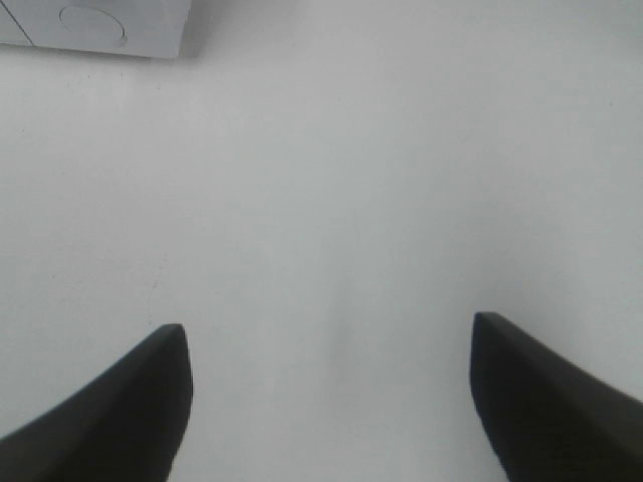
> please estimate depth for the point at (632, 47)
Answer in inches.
roughly 15.9 inches
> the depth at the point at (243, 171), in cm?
roughly 34.1 centimetres
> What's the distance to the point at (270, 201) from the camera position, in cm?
roughly 33.7 centimetres
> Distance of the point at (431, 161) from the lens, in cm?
roughly 35.8 centimetres
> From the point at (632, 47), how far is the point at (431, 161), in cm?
roughly 19.9 centimetres
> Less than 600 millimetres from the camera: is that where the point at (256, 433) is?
yes
